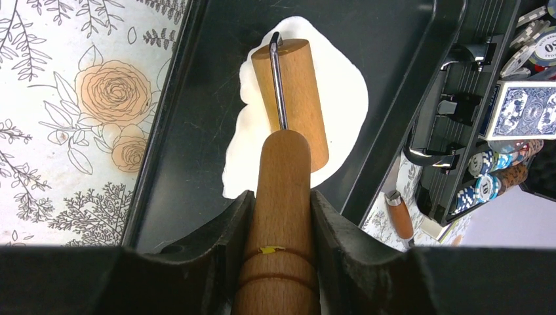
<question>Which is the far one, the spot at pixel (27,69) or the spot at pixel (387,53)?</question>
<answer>the spot at pixel (387,53)</answer>
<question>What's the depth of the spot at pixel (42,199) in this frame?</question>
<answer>0.174 metres</answer>
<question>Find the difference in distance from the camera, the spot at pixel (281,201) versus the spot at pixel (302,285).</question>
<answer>0.021 metres</answer>
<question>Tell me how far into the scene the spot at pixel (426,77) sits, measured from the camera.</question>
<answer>0.287 metres</answer>
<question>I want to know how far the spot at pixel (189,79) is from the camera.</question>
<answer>0.189 metres</answer>
